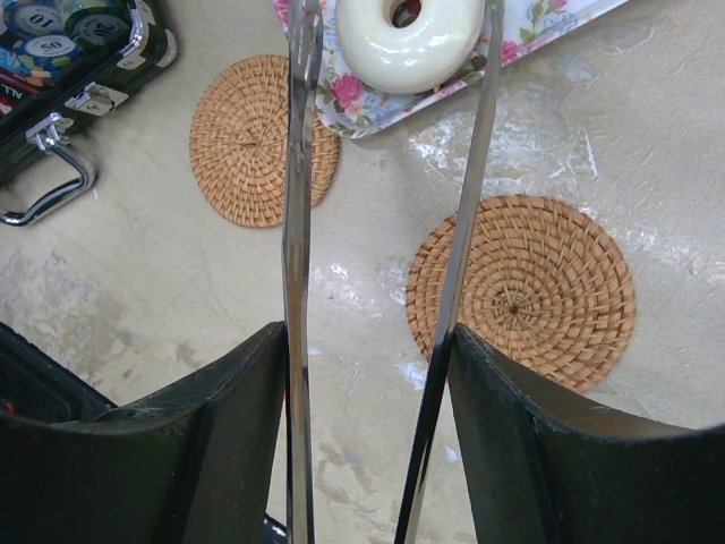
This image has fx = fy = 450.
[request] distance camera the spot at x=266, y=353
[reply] 11.6 cm
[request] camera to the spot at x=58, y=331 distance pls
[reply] 34.6 cm
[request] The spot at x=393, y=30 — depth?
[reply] 19.6 cm
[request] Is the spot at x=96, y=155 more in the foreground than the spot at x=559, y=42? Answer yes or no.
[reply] No
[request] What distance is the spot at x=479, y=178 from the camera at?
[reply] 21.8 cm
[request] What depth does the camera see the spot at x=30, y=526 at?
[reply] 4.2 cm
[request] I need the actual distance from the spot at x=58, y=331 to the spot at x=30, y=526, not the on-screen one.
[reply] 37.3 cm
